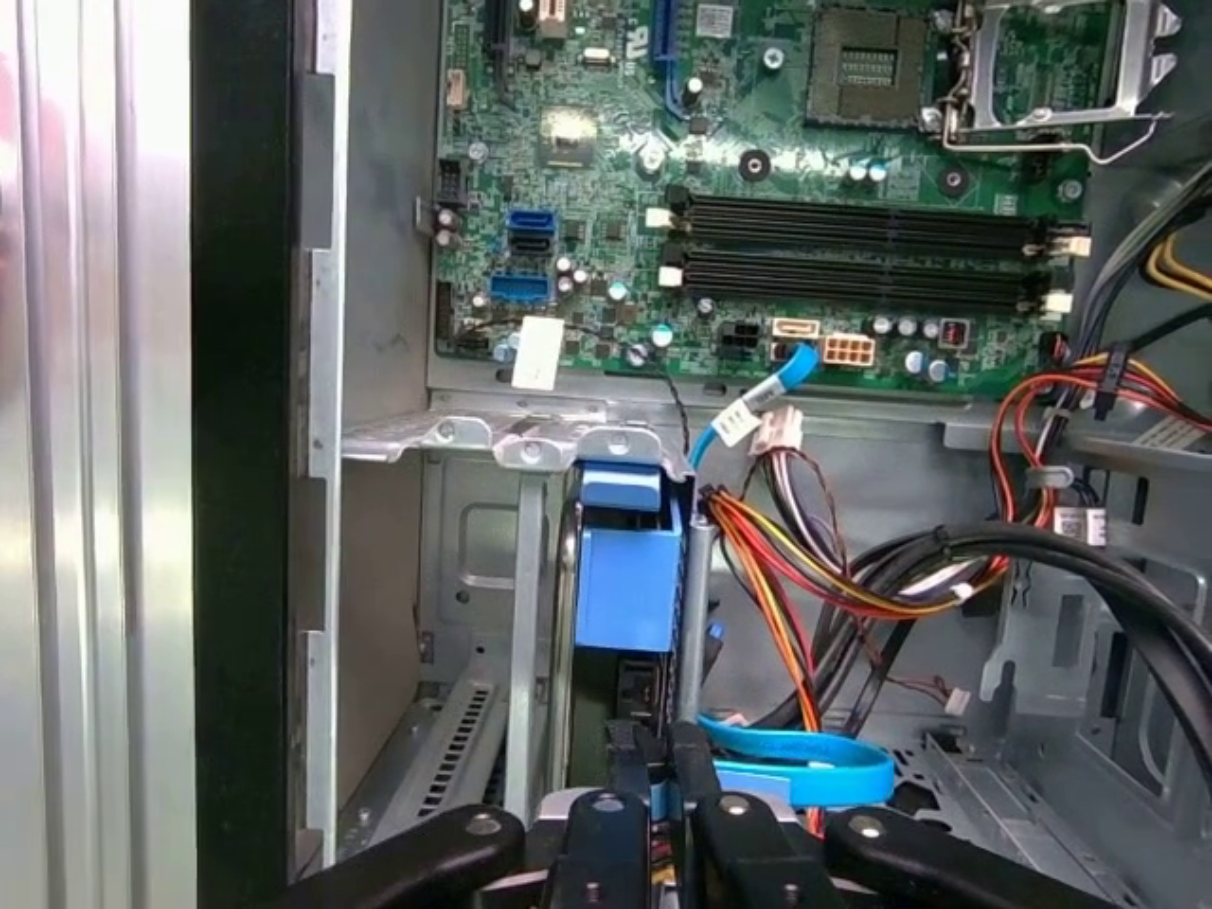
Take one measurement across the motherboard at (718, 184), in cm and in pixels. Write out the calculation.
True size: about 24.3 cm
Edge pixels: (438, 169), (1081, 205)
Size in the image = sqrt((1081 - 438)^2 + (205 - 169)^2) = 644 px
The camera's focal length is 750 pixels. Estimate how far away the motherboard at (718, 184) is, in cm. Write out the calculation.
Distance = focal length * true size / size in the image = 750 * 24.3 / 644 = 28.3 cm
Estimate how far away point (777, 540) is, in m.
0.247
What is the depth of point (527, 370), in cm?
23.3
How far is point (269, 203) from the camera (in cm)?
13.7
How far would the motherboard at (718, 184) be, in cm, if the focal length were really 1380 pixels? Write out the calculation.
Distance = focal length * true size / size in the image = 1380 * 24.3 / 644 = 52.1 cm
